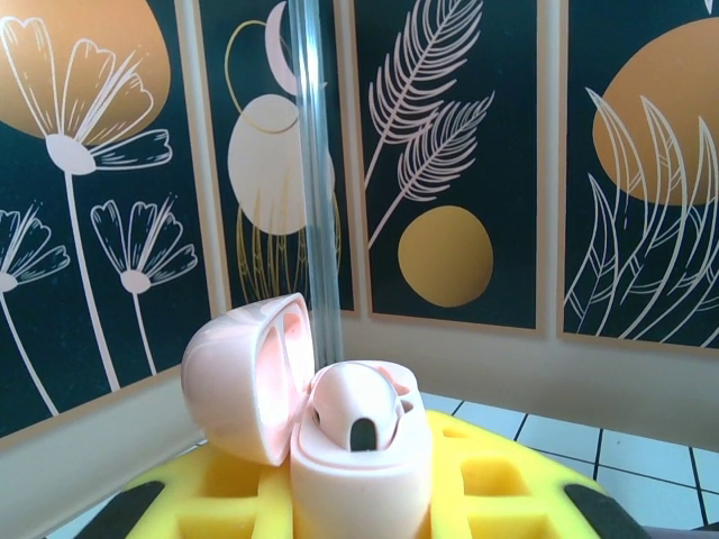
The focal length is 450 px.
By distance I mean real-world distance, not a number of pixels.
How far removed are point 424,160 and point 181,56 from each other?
40.9cm

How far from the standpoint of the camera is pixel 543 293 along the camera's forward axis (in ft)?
2.31

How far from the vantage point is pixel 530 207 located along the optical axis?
0.69 metres

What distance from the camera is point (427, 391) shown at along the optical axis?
844 mm

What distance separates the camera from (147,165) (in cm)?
59.7

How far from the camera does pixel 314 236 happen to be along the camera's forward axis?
0.89 metres

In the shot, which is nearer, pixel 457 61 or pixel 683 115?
pixel 683 115

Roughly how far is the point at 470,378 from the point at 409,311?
163 millimetres

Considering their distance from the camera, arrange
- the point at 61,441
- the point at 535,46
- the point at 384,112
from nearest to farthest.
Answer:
the point at 61,441, the point at 535,46, the point at 384,112

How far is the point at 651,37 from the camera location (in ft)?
1.88

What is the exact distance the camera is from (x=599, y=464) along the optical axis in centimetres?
54.1

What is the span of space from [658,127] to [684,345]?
0.30 m

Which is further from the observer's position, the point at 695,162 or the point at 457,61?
the point at 457,61

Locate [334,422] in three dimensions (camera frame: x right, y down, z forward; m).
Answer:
(-0.003, 0.021, 0.061)

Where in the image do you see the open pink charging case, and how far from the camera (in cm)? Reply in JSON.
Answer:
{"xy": [357, 466], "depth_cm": 5.5}

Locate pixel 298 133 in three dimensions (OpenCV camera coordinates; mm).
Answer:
(-114, -268, 854)

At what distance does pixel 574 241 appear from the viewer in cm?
66.8

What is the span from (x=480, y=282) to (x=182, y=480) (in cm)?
73.2
